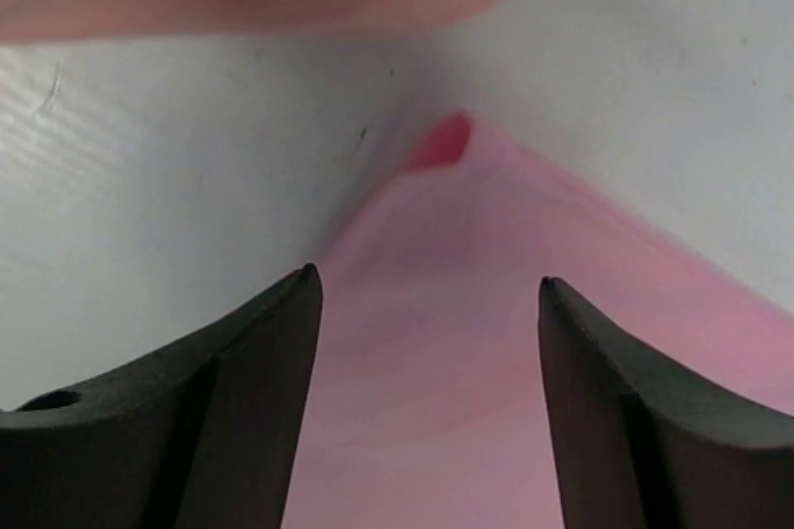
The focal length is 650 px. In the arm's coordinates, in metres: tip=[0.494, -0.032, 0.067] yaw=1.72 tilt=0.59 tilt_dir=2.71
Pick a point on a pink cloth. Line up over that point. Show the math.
Pink cloth: pixel (425, 500)
Going straight down, the gripper lands at: (376, 206)
Gap right in the image ~ 0.016 m
Gap up in the image ~ -0.130 m
Image right, in the arm's axes = (cos(yaw), sin(yaw)) = (cos(1.72), sin(1.72)) = (-0.149, 0.989)
Image up, in the arm's axes = (-sin(yaw), cos(yaw)) = (-0.989, -0.149)
Move = gap right * image right + gap up * image up = 0.016 * (-0.149, 0.989) + (-0.130) * (-0.989, -0.149) = (0.126, 0.035) m
New position = tip + move = (0.494, -0.032) + (0.126, 0.035) = (0.620, 0.003) m
Distance to move = sqrt(0.126**2 + 0.035**2) = 0.131 m
Already lined up (within 0.02 m)? 0.131 >= 0.02, so no
